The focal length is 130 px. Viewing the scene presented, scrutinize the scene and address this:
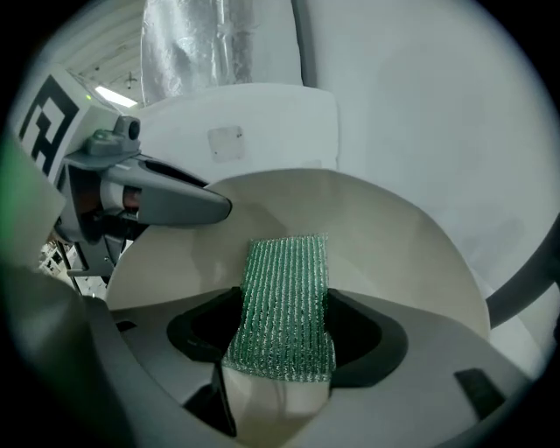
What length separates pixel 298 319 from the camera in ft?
0.257

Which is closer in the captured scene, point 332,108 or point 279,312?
point 279,312

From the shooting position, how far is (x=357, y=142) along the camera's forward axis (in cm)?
23.7

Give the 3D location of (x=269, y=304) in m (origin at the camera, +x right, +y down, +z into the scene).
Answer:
(-0.009, 0.060, 0.089)

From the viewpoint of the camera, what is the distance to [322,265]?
0.329 ft

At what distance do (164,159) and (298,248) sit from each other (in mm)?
236

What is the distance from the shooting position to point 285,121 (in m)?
0.209

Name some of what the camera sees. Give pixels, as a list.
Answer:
- green mesh scrubber [286,281]

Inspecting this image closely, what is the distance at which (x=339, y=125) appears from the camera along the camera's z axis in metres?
0.253

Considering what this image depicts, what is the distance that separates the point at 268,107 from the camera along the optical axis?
7.31 inches

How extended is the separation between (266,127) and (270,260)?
0.223 m

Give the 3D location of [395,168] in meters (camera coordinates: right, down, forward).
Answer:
(0.212, -0.104, 0.189)

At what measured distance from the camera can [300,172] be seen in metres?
0.141

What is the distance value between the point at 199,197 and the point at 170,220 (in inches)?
1.08

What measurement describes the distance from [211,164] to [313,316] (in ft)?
0.793

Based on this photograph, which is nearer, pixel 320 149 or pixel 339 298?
pixel 339 298

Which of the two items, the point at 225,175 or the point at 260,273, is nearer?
the point at 260,273

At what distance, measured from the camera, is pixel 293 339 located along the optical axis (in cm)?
7.0
